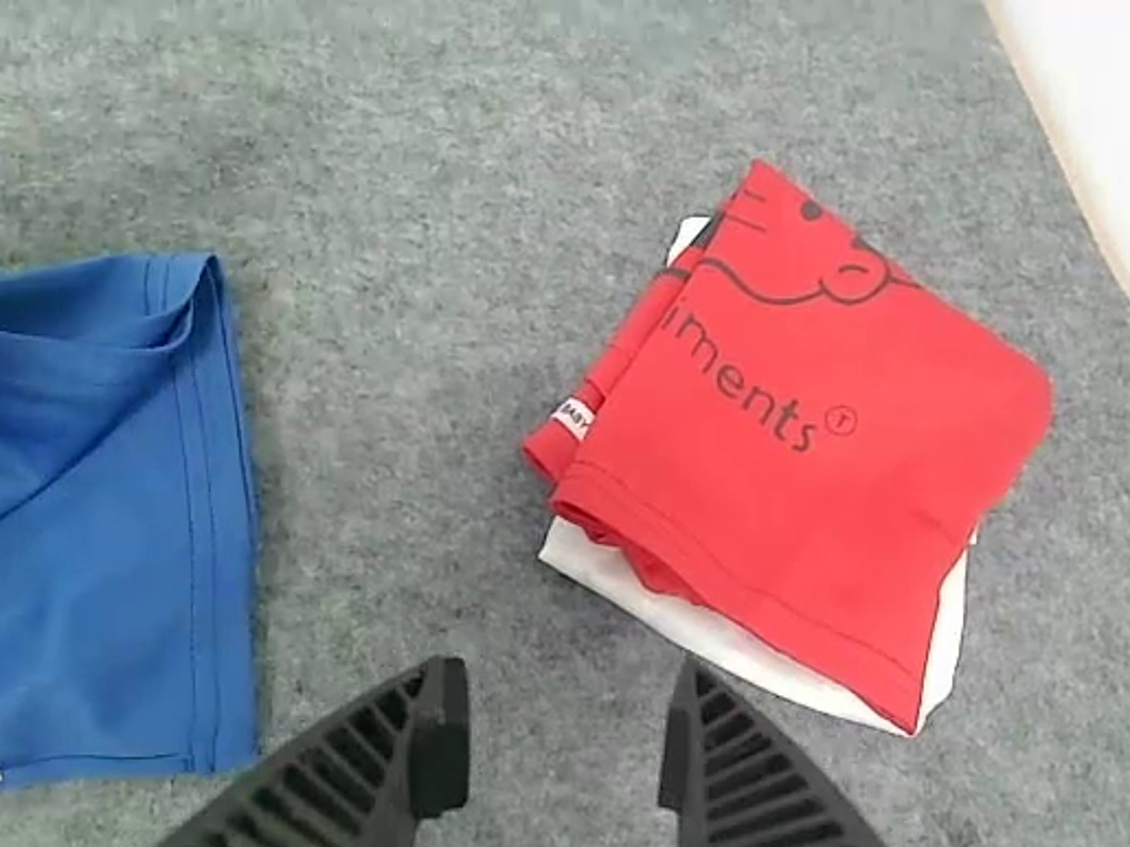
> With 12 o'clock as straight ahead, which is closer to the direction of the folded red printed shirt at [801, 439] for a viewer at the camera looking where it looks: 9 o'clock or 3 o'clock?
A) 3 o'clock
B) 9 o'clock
A
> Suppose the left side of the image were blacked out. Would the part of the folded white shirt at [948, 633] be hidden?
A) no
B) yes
A
